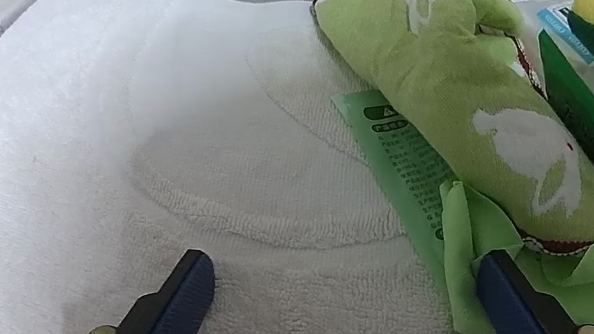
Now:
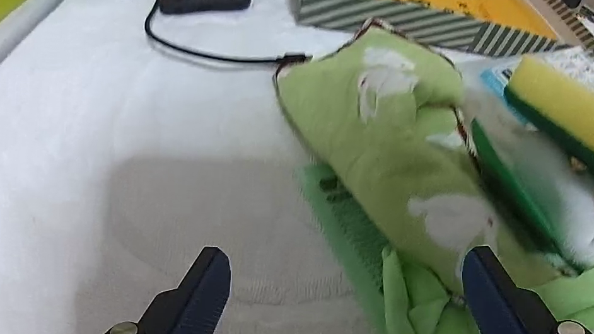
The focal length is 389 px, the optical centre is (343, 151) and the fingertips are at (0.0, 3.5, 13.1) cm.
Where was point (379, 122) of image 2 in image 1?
[432, 26]
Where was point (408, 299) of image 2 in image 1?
[472, 245]
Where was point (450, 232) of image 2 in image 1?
[525, 154]
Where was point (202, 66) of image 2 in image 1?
out of view
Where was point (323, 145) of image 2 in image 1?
[367, 63]
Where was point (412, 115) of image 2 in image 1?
[471, 21]
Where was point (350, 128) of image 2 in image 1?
[399, 43]
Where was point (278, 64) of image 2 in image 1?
out of view
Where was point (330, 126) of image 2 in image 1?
[374, 44]
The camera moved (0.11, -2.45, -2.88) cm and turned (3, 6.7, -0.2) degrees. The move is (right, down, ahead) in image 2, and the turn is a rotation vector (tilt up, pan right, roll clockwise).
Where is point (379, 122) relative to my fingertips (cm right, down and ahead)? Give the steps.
Same point in image 1: (432, 26)
Lens distortion: too large to triangulate
Estimated depth ≈ 16.2 cm
Right of the camera = (x - centre x) * depth / focal length = (379 - 343) * 16.2 / 389 = 1.5 cm
Down from the camera = (y - centre y) * depth / focal length = (122 - 151) * 16.2 / 389 = -1.2 cm
From the fingertips = (right, down, depth) - fingertips = (1.5, -1.2, 16.2) - (0.0, 3.5, 13.1) = (1.5, -4.7, 3.1) cm
Between the fingers? no
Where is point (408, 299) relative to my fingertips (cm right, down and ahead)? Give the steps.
Same point in image 1: (472, 245)
Lens distortion: too large to triangulate
Estimated depth ≈ 15.0 cm
Right of the camera ≈ 2.6 cm
Down from the camera ≈ 6.1 cm
From the fingertips = (right, down, depth) - fingertips = (2.6, 6.1, 15.0) - (0.0, 3.5, 13.1) = (2.6, 2.6, 1.9) cm
Between the fingers? no
